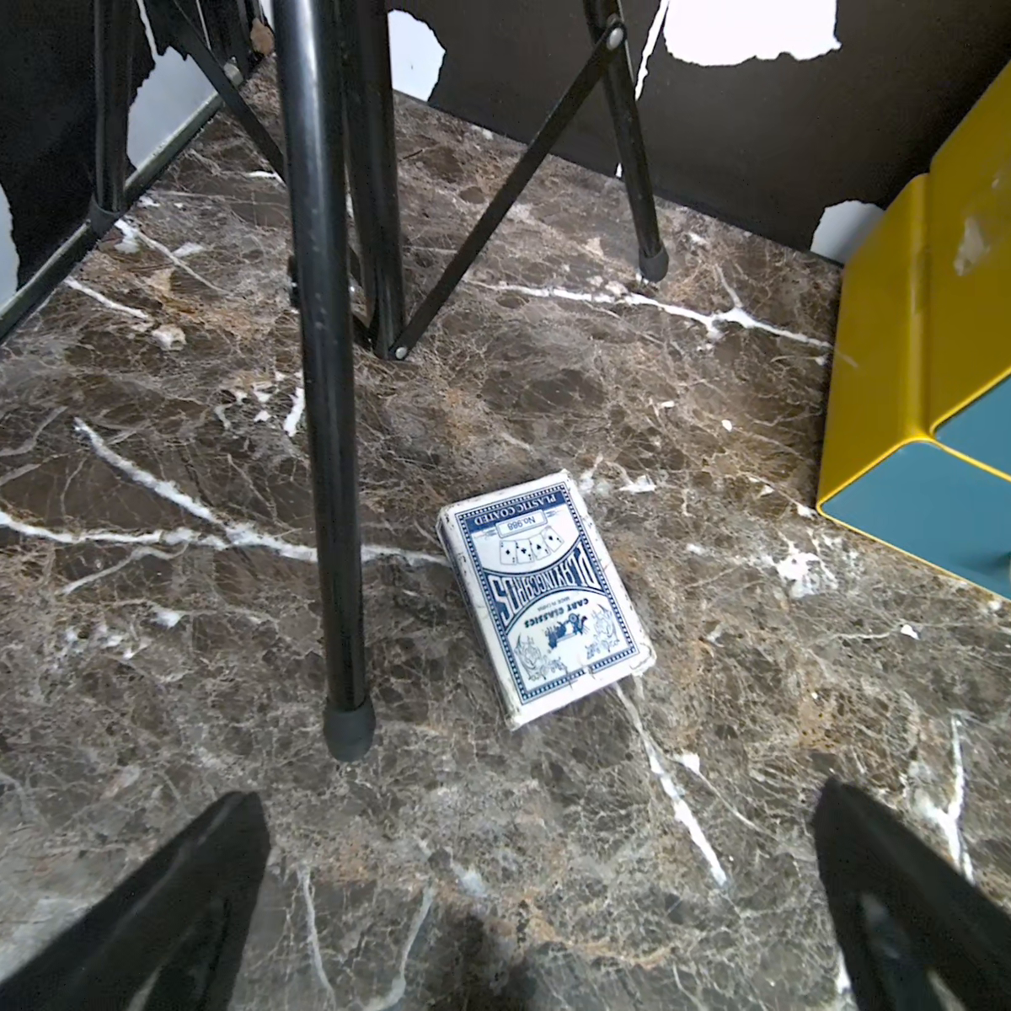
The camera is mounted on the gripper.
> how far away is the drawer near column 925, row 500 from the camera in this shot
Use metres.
It's 0.274 metres away.
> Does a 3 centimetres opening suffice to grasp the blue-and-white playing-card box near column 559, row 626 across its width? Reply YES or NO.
NO
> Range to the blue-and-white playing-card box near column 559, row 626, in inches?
Roughly 9.3 inches from the viewpoint.
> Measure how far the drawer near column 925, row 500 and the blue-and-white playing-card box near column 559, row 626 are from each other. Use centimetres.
About 18.9 centimetres.
